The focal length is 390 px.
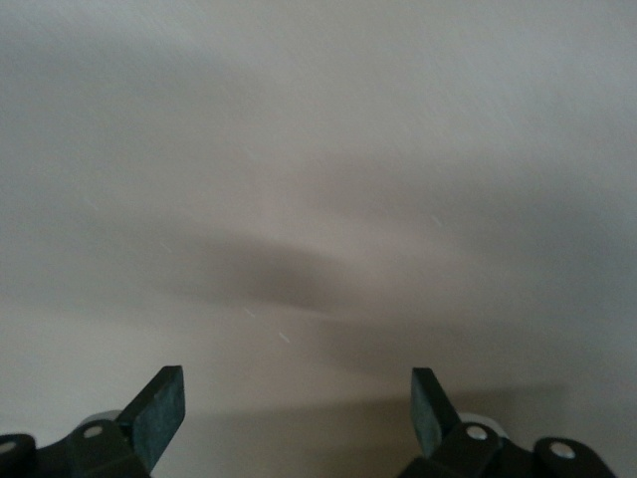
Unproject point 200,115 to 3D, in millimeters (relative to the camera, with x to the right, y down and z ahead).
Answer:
(-58, -61, 183)

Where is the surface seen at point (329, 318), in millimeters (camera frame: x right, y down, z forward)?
(5, 43, 223)

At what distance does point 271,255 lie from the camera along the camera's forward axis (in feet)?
0.684

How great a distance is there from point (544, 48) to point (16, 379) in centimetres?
34.3

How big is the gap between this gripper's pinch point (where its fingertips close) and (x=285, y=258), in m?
0.071

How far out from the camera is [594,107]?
0.184m

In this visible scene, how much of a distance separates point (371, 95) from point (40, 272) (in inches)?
7.87

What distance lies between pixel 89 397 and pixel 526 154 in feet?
0.953

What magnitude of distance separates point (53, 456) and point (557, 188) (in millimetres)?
233

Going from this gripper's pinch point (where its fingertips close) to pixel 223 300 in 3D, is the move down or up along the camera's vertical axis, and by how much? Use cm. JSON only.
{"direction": "up", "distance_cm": 3.0}

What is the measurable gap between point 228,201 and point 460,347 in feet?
0.523

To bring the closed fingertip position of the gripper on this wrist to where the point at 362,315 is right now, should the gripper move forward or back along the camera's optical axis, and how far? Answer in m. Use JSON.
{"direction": "forward", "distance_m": 0.058}

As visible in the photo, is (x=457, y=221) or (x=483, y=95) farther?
(x=457, y=221)

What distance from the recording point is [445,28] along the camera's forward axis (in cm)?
17.1

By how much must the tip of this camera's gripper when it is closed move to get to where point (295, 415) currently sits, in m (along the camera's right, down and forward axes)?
(-0.007, 0.049, 0.084)

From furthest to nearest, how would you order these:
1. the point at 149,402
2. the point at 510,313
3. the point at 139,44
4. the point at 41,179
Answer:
the point at 510,313 > the point at 41,179 > the point at 139,44 > the point at 149,402

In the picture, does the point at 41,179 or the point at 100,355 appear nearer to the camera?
the point at 41,179

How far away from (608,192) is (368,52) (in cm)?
14.4

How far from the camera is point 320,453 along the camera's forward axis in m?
0.261

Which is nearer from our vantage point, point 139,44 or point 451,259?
point 139,44

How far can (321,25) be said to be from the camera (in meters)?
0.170

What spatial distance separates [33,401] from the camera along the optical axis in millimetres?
242

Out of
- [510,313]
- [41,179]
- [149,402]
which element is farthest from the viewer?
[510,313]

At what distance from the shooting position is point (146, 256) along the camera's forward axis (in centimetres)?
20.8

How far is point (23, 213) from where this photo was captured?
0.651 feet

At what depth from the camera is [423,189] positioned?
0.646 ft

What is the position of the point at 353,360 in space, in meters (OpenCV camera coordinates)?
(0.019, 0.071, 0.234)
